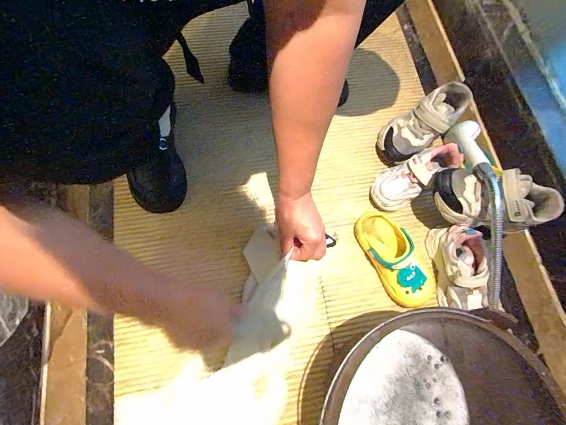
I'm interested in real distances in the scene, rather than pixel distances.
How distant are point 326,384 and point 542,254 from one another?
1.548 ft

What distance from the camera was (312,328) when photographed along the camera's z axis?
1.540ft

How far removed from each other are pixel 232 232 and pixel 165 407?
0.941 ft

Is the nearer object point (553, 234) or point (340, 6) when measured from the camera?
point (340, 6)

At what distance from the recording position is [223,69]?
1.669ft

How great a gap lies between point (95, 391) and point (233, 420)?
0.734 feet

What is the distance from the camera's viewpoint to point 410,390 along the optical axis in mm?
402

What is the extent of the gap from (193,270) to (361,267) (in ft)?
1.000

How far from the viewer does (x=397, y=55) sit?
66.0 cm

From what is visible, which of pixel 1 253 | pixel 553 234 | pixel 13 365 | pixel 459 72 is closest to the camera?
pixel 1 253

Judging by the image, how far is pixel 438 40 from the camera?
729mm

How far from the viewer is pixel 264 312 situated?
1.483 ft

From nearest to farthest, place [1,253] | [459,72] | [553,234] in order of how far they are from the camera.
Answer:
[1,253], [553,234], [459,72]

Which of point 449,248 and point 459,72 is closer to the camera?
point 449,248

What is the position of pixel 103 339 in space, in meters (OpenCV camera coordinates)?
(-0.298, 0.211, 0.457)

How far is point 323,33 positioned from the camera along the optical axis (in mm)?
245

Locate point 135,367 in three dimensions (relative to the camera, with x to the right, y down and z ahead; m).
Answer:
(-0.234, 0.246, 0.437)

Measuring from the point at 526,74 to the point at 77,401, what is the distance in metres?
1.043

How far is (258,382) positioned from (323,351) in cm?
11.7

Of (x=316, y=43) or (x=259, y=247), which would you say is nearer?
(x=316, y=43)

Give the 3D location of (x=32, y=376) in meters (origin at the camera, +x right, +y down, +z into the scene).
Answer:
(-0.381, 0.250, 0.418)

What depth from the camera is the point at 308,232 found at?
41.2cm

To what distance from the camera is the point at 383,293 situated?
1.612 ft
